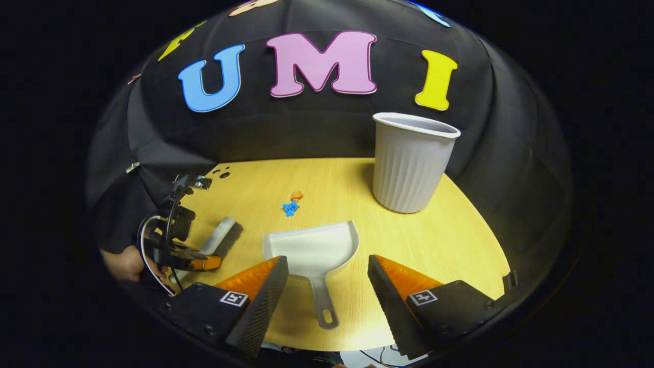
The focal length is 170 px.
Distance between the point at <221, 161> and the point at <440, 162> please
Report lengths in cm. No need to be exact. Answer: 85 centimeters
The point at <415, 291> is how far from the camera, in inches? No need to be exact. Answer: 3 inches
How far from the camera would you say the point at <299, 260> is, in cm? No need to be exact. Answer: 29 centimeters
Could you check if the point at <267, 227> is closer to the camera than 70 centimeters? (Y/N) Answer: Y
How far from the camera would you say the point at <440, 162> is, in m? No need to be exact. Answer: 0.27 meters
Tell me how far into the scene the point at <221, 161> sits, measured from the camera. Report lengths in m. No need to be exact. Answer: 0.67 meters
